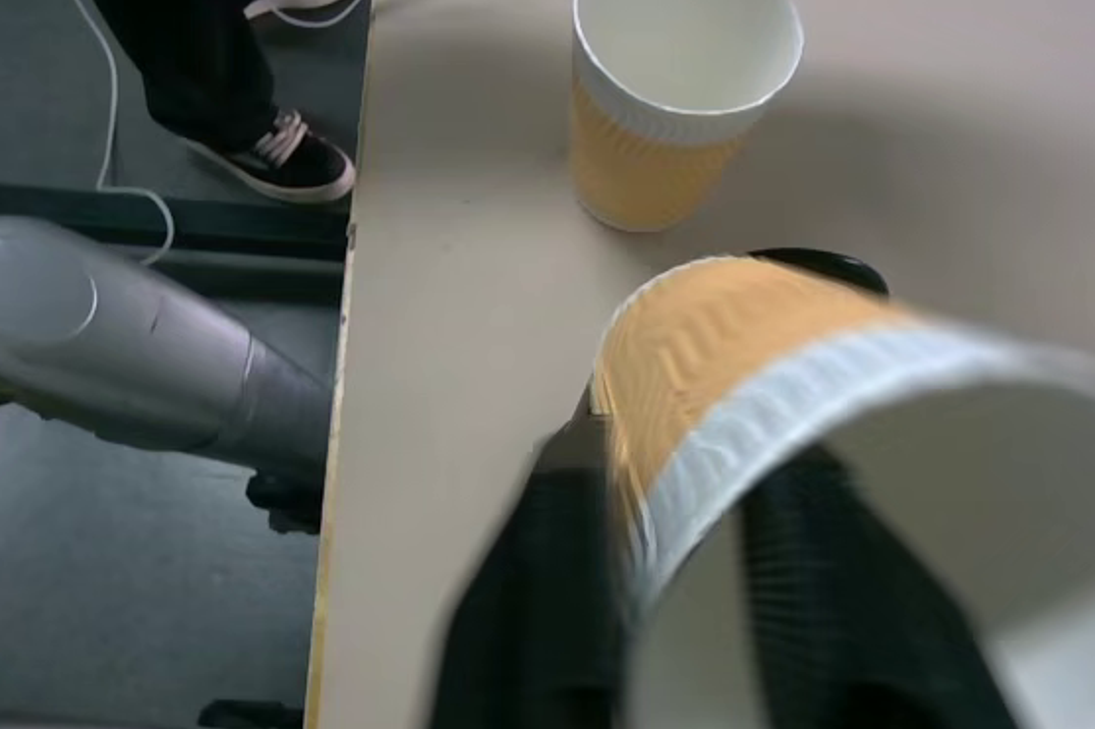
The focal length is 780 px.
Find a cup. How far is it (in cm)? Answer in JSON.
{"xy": [689, 38], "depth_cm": 27.9}
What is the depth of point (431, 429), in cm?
27.5
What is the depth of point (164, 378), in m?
0.438
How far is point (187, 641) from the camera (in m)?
0.923
